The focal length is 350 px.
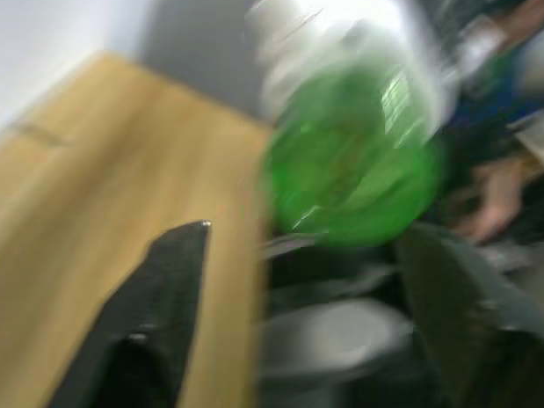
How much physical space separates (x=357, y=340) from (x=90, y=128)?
1.375 ft

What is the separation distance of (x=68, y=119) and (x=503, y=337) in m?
0.47

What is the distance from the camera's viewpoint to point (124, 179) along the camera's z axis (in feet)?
1.30

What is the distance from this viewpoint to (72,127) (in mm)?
410

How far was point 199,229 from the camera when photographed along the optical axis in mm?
88

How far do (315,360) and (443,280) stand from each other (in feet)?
1.31

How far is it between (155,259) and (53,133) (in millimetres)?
399

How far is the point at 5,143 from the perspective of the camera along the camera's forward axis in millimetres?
329

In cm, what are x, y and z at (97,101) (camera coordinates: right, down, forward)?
(-23.7, -13.8, 46.1)

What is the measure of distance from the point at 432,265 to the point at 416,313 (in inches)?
0.52

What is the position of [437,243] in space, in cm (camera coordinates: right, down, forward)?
(3.7, 0.9, 7.8)

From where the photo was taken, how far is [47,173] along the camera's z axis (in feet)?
1.17

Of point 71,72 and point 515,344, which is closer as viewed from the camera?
point 515,344

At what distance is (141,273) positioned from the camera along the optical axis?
6.9 centimetres

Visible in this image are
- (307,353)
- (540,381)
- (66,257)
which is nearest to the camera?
(540,381)

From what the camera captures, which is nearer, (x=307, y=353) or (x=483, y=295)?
(x=483, y=295)

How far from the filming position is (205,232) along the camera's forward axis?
90 mm

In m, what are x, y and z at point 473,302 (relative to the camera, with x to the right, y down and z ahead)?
(0.038, 0.019, 0.064)

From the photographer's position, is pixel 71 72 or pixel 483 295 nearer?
pixel 483 295

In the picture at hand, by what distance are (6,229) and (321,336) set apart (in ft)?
1.19

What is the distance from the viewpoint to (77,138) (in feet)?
1.32

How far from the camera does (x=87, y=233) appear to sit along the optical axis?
33.3 cm

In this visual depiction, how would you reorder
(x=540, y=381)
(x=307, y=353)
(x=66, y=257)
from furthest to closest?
(x=307, y=353), (x=66, y=257), (x=540, y=381)
